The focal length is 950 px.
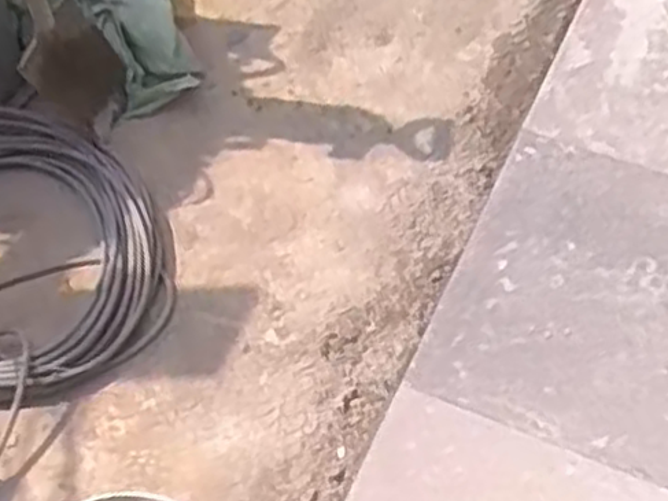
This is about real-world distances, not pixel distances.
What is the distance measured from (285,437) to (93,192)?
2.051 ft

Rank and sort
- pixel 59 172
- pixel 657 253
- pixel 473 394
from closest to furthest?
pixel 473 394 → pixel 657 253 → pixel 59 172

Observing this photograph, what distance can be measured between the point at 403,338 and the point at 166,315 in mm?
438

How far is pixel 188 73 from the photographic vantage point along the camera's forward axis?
81.44 inches

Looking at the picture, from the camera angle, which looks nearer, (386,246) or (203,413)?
(203,413)

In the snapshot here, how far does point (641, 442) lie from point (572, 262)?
0.342 metres

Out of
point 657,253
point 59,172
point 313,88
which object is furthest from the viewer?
point 313,88

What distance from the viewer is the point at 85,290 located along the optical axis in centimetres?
175.9

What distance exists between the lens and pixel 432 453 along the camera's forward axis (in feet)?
4.762

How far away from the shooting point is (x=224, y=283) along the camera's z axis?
5.817ft

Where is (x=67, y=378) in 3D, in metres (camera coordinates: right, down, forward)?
(-0.465, 0.223, 1.627)

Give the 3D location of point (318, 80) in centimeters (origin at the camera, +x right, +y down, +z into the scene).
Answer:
(-3.4, -36.9, 211.5)

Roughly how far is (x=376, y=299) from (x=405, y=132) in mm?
424

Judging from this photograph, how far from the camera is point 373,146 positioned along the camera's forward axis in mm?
1972

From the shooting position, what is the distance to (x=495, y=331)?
1.569 meters

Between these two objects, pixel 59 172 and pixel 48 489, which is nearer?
pixel 48 489

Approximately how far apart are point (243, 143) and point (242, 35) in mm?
357

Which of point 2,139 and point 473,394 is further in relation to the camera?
point 2,139

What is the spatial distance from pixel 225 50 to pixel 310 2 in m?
0.250

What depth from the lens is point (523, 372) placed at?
5.004 ft

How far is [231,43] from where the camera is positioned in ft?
7.148

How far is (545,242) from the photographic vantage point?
1.683 meters

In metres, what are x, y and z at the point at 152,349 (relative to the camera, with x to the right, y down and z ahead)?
(-0.323, 0.177, 1.672)
